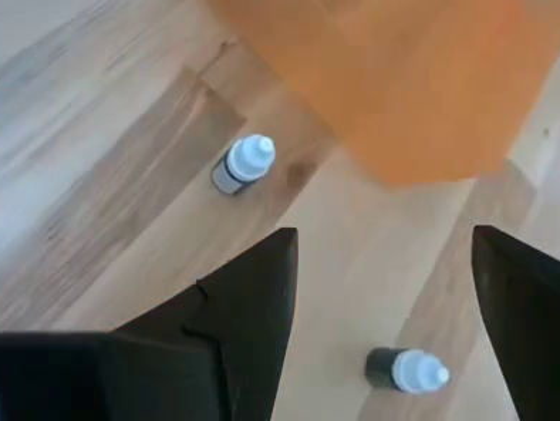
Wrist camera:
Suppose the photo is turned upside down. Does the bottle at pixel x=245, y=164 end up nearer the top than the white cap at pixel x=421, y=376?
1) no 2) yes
1)

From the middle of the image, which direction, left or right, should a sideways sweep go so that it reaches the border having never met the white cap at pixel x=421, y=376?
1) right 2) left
2)

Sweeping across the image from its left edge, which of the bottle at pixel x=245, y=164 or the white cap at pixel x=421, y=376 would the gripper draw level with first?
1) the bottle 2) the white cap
1)

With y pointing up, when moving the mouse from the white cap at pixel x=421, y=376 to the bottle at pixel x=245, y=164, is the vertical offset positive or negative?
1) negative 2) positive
2)

